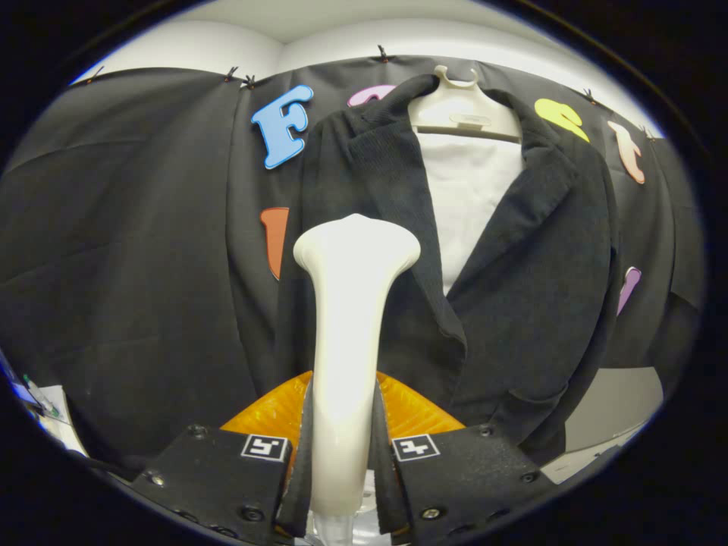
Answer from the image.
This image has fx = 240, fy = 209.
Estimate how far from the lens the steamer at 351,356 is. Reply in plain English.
It's roughly 4.5 in from the lens.
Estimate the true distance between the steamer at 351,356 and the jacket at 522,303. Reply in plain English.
Estimated: 7.0 in.
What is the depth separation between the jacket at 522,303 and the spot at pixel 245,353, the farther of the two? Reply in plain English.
About 25.7 in.
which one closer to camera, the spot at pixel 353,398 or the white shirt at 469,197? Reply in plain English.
The spot at pixel 353,398, by the look of it.
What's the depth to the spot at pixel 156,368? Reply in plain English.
20.6 in, roughly.
